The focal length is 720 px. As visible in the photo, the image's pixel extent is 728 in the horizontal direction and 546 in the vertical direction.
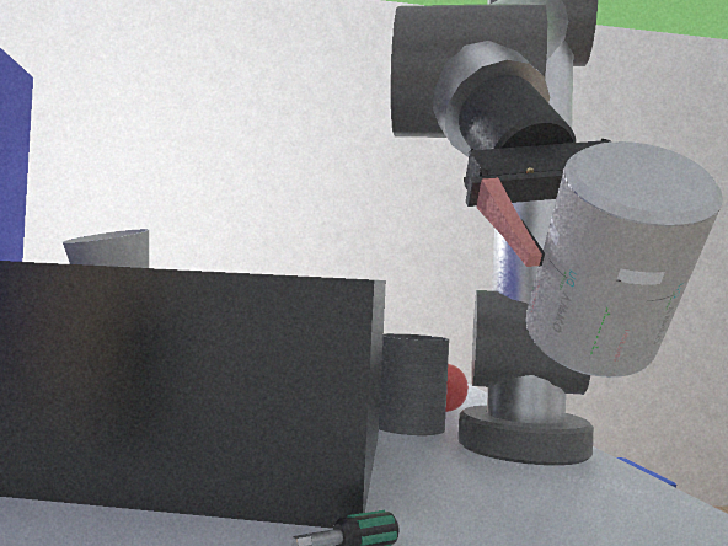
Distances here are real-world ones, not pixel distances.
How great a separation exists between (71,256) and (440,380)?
16.67 inches

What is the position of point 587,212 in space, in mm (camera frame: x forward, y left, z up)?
(355, -107, 29)

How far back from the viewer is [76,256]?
1.981 feet

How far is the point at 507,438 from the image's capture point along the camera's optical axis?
716 mm

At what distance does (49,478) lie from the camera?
504 mm

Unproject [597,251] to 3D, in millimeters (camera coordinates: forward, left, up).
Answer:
(360, -113, 10)

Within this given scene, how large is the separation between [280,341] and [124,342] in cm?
11.2

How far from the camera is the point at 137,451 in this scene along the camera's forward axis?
501mm

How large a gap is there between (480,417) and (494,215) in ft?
1.220

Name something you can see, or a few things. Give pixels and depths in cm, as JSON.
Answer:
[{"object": "screwdriver", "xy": [353, 534], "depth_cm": 44.1}, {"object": "mug", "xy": [413, 384], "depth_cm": 81.0}, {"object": "can", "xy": [619, 256], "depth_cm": 35.6}]

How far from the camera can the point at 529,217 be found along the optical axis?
0.762m

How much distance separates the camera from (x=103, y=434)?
502 millimetres

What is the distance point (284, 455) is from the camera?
1.623 feet

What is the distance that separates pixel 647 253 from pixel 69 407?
1.280 ft

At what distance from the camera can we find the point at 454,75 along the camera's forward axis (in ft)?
1.713
